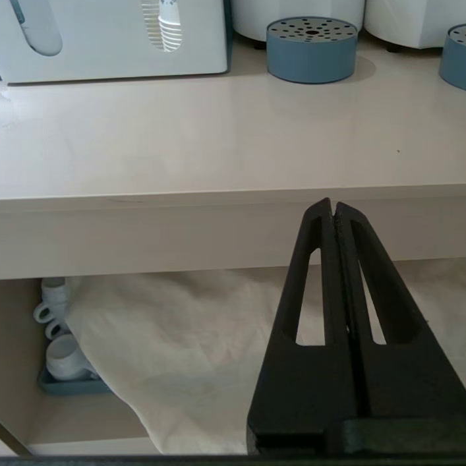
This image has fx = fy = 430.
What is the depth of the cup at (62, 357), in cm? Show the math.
Real span ≈ 7.7 cm
Opposite edges: (52, 341), (77, 380)
Apparent span = √((77 - 52)² + (380 - 341)²) = 46 px
Distance = focal length · real span / apparent span = 430 · 7.7 / 46 = 72.0 cm
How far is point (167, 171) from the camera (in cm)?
38.2
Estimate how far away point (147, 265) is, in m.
0.416
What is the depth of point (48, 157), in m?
0.400
